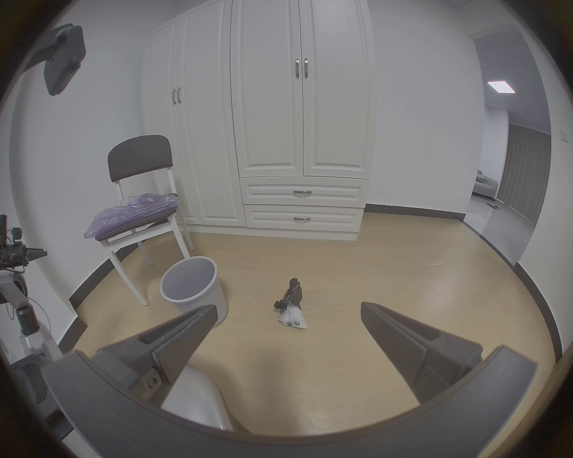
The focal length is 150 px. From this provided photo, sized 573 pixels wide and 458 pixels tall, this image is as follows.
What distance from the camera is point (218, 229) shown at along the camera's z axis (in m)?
1.177

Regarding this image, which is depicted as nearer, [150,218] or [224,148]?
[150,218]

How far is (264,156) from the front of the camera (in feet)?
2.778

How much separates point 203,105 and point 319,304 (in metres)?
1.263

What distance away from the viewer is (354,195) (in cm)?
88.3

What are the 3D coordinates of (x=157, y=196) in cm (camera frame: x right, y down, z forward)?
(-57.8, -14.9, 55.6)

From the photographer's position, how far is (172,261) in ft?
2.949

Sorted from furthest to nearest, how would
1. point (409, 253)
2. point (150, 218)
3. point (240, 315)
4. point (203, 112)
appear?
point (409, 253), point (203, 112), point (240, 315), point (150, 218)

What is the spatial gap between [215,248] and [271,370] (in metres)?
0.846

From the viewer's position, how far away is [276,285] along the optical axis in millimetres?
758

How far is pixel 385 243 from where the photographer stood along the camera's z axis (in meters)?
1.022

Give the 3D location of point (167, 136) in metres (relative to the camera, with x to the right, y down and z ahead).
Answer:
(-0.834, -0.653, 0.814)

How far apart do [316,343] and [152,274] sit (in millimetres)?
1028

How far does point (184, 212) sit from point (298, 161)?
983 millimetres

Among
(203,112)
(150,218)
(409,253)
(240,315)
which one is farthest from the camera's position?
(409,253)

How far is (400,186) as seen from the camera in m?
1.302

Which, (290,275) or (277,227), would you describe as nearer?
(290,275)

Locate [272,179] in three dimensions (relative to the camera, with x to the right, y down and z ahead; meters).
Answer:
(-0.084, -0.299, 0.908)

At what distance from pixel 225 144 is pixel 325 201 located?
702 mm

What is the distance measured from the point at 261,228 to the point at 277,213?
0.184 m

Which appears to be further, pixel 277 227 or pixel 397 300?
pixel 277 227

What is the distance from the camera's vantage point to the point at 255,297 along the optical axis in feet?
2.274

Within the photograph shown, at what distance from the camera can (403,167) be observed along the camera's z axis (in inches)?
47.49
